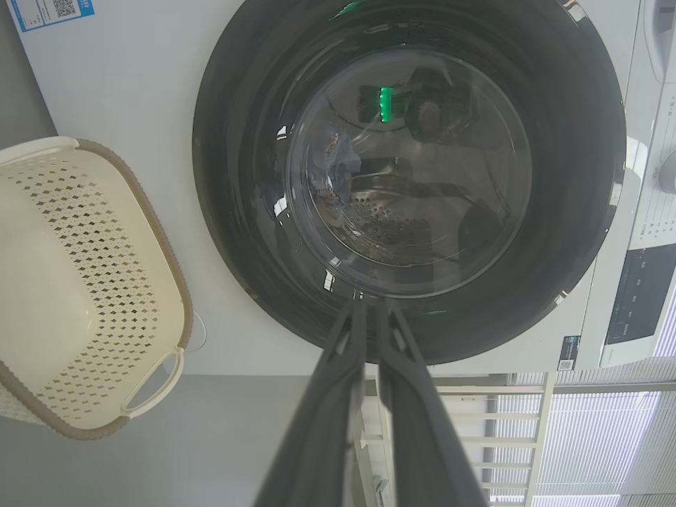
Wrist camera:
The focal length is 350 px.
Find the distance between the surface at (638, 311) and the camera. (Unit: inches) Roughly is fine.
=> About 18 inches.
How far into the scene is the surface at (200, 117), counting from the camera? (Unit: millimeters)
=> About 423 millimeters.
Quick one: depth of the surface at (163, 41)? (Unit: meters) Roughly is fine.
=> About 0.42 meters.
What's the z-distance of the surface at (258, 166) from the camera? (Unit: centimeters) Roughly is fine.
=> About 45 centimeters.
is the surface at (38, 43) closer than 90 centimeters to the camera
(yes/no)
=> Yes.
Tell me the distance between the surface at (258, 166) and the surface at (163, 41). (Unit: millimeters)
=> About 174 millimeters.
